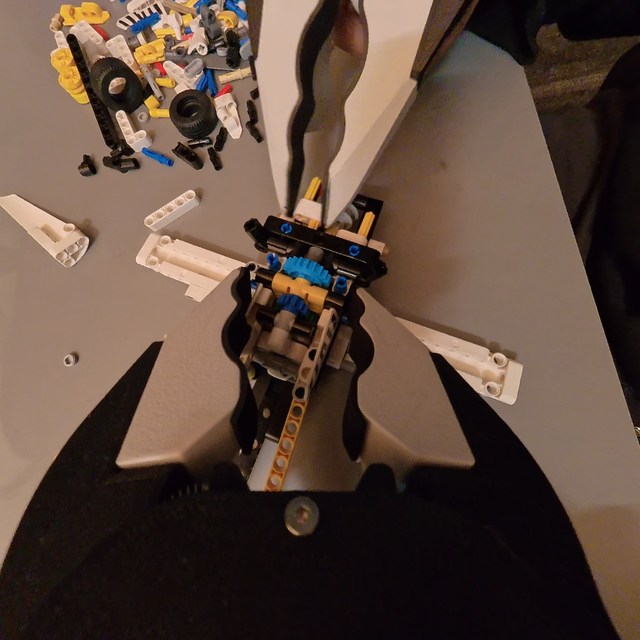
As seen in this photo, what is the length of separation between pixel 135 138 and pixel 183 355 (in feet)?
0.658

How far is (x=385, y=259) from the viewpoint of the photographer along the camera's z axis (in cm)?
18.4

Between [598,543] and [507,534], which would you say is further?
[598,543]

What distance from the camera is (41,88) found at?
0.731 feet

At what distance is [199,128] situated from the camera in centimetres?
19.6

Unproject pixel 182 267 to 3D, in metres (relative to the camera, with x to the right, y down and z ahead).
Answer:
(-0.089, -0.033, 0.185)

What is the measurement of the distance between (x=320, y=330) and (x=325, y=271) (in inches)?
0.98

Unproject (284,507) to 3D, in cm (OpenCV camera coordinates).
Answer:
(-0.6, 3.3, 5.2)

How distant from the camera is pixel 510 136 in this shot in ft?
0.622

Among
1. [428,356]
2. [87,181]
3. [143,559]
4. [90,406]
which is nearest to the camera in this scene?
[143,559]

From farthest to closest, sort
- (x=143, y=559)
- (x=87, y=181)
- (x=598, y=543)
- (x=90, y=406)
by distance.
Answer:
(x=87, y=181), (x=90, y=406), (x=598, y=543), (x=143, y=559)

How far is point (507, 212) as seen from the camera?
18.3 cm

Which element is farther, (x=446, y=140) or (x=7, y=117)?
(x=7, y=117)

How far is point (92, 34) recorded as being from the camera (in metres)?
0.218

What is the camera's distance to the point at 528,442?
16.3 centimetres

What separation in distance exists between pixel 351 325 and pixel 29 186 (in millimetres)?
266

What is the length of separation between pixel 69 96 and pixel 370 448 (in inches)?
12.93

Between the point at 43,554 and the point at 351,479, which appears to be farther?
the point at 351,479

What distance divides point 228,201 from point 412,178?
0.401 ft

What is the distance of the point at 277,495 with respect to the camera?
5.3 centimetres

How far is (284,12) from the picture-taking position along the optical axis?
0.114 meters

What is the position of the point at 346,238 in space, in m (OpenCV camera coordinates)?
(0.012, -0.038, 0.140)

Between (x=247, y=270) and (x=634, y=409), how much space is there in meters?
0.295
